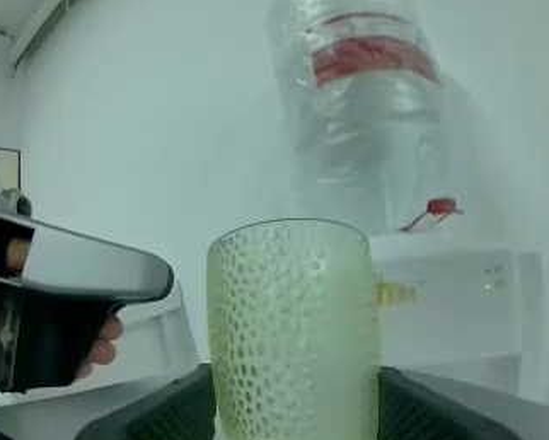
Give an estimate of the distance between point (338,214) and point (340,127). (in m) approximately 0.108m
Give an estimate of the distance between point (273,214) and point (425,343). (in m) approximately 0.426m
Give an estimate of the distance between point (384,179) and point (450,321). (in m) approximately 0.168m
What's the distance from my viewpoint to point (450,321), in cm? approximately 18.9cm
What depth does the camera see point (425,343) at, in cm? approximately 19.7cm
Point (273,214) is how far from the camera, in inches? approximately 22.8in
